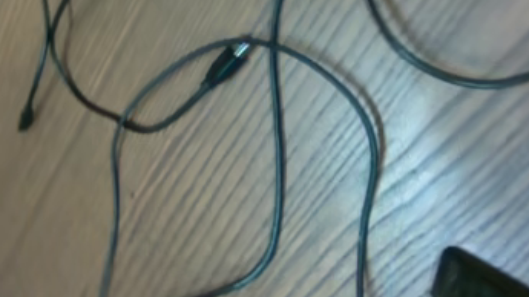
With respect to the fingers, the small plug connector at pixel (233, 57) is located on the right.
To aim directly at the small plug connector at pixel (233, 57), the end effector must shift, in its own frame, down.
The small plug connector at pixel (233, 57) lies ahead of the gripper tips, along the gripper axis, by 25 centimetres.
